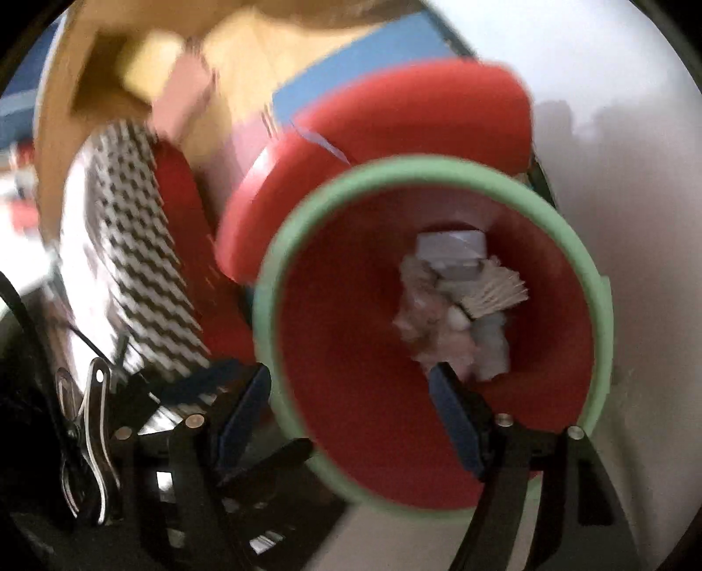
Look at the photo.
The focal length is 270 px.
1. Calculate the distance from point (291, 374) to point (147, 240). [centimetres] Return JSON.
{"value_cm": 66.9}
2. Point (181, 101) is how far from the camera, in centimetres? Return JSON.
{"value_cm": 86.5}
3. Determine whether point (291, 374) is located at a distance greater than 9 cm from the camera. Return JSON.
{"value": true}
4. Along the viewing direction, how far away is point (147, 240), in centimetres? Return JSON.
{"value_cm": 58.5}
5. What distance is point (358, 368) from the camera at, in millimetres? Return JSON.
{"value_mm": 297}
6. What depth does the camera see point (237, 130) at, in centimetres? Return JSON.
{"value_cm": 76.4}
